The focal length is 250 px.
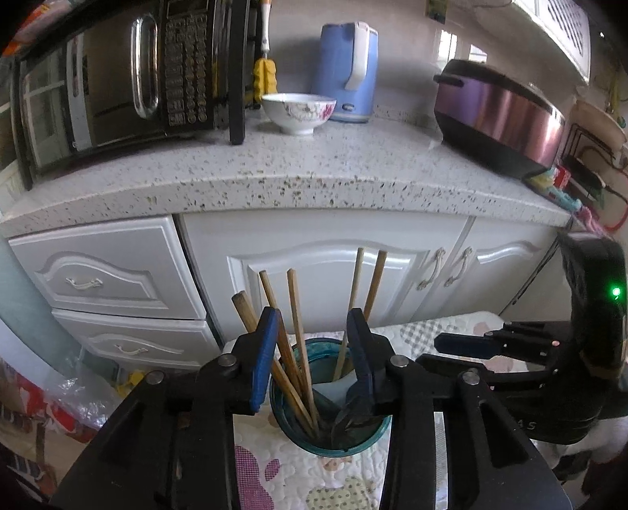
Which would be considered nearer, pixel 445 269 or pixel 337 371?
pixel 337 371

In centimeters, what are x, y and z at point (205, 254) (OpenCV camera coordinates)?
(-15.5, -0.1, 32.6)

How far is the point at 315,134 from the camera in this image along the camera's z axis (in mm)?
388

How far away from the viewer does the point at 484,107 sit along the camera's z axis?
0.349 meters

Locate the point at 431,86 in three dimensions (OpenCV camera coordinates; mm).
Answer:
(372, -532, 572)

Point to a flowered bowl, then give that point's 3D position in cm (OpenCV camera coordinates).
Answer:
[299, 113], at (-2.1, -20.9, 31.9)

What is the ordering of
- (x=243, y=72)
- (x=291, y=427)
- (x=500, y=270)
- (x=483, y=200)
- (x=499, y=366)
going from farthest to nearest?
1. (x=500, y=270)
2. (x=499, y=366)
3. (x=483, y=200)
4. (x=243, y=72)
5. (x=291, y=427)

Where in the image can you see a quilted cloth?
(275,483)

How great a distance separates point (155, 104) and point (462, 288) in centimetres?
68.4

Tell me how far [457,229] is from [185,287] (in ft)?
1.454

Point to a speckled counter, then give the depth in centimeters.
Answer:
(314, 172), 25.6 centimeters

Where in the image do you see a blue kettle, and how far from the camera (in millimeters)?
(348, 73), 401 millimeters

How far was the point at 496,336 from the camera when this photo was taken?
14.9cm

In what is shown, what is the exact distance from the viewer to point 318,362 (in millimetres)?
249

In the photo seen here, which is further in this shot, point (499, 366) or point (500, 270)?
point (500, 270)

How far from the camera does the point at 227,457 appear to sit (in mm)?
42

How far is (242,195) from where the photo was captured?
0.824ft

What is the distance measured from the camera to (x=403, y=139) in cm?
44.4

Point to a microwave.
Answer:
[127, 77]

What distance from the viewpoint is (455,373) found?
12.9cm

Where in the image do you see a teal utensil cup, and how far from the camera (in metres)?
(330,445), 0.187 metres

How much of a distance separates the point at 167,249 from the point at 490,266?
2.032 feet

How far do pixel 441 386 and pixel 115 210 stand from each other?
0.346 metres
